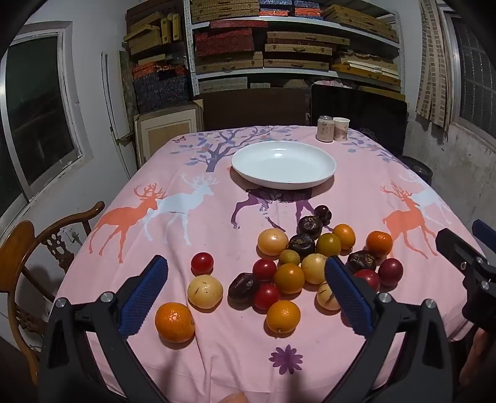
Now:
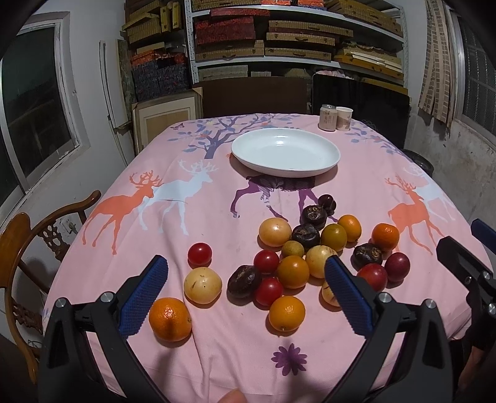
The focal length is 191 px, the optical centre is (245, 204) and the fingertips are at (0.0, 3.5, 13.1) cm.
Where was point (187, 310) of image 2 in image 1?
[190, 314]
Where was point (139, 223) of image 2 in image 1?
[144, 234]
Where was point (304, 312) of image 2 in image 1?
[299, 315]
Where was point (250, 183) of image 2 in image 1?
[249, 196]
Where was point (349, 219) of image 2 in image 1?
[344, 228]
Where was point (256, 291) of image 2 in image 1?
[255, 296]
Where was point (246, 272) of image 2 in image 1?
[245, 279]
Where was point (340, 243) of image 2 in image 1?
[334, 251]
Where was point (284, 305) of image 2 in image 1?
[280, 308]
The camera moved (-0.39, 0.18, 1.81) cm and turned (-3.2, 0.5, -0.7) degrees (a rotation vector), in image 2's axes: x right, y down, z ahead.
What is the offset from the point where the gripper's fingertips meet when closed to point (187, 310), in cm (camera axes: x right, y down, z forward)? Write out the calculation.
Match in image 1: (190, 314)
Lens distortion: too large to triangulate
Depth by eye ≈ 16.2 cm
Right of the camera ≈ -5.7 cm
Down from the camera ≈ 10.6 cm
Offset = (right, down, depth) − fingertips = (-5.7, 10.6, 16.2) − (0.0, 3.5, 13.1) = (-5.7, 7.1, 3.1) cm
Would closing now pinch that exact spot? no
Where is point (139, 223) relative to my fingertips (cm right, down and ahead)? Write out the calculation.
Match in image 1: (144, 234)
Lens distortion: too large to triangulate
Depth by eye ≈ 29.2 cm
Right of the camera ≈ -18.2 cm
Down from the camera ≈ 3.3 cm
Offset = (right, down, depth) − fingertips = (-18.2, 3.3, 29.2) − (0.0, 3.5, 13.1) = (-18.2, -0.2, 16.1) cm
Would closing now pinch that exact spot? no
